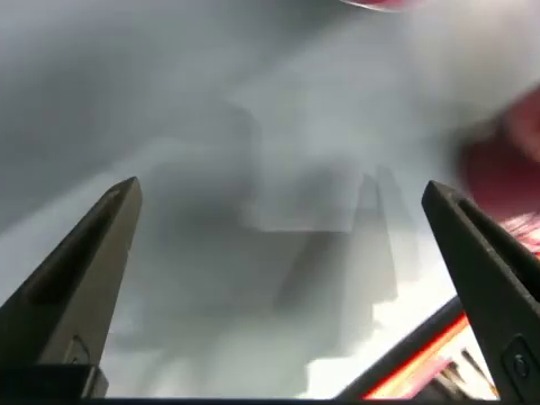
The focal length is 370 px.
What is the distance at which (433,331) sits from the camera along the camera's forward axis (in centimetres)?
16.2

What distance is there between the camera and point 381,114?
185 millimetres

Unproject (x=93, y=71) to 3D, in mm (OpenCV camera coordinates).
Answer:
(-88, -65, 183)

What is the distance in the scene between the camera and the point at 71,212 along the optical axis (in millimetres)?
165

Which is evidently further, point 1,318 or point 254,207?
point 254,207

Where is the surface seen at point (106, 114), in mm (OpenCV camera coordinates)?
(-79, -43, 177)

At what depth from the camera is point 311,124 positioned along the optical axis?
0.182 m

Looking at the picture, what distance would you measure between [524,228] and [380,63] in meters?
0.102

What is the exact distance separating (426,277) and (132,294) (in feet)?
0.424

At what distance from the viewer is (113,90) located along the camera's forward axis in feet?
0.593

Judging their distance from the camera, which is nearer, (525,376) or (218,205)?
(525,376)

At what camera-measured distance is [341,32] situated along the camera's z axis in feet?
0.641

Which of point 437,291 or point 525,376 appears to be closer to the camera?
point 525,376

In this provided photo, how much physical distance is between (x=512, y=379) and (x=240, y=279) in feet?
0.336

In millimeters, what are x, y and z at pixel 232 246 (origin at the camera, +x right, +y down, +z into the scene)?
(-17, 20, 165)

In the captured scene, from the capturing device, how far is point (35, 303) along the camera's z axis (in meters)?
0.077

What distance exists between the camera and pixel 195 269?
0.161m

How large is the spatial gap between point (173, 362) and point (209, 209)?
0.218 ft

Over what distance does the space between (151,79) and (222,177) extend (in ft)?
0.205

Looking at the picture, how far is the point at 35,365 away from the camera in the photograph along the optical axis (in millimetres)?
63

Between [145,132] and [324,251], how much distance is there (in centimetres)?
10.1
